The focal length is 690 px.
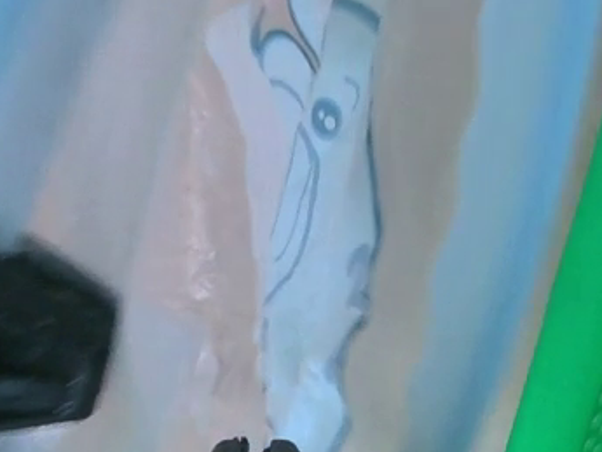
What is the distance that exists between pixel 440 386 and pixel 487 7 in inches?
6.29

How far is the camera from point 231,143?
356 millimetres

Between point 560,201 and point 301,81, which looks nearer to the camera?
point 560,201

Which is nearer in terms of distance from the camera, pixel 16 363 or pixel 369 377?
pixel 16 363

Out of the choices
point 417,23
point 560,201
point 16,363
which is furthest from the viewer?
point 417,23

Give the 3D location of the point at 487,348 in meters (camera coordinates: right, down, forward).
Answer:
(0.076, 0.050, 0.287)

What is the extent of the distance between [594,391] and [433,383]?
113 millimetres

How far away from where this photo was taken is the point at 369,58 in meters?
0.322

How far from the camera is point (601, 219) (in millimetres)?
183

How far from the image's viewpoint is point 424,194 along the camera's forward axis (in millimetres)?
301

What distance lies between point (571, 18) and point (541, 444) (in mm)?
176

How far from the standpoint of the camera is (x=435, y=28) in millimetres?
305

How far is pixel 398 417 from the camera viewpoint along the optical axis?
0.982ft

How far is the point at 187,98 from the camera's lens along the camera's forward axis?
14.78 inches

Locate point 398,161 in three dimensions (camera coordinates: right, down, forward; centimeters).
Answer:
(4.3, -2.8, 30.9)

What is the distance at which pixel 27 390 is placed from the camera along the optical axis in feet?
0.239

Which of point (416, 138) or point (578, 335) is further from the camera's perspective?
point (416, 138)

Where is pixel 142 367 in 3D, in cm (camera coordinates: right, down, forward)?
(-8.8, 7.9, 37.4)

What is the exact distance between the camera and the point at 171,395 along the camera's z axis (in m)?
0.365

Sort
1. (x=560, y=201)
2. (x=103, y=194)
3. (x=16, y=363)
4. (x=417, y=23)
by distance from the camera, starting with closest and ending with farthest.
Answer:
(x=16, y=363) < (x=560, y=201) < (x=417, y=23) < (x=103, y=194)

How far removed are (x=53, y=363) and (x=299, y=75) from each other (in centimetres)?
28.5

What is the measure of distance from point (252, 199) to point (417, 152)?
88 millimetres

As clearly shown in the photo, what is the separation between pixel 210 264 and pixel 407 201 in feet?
0.366
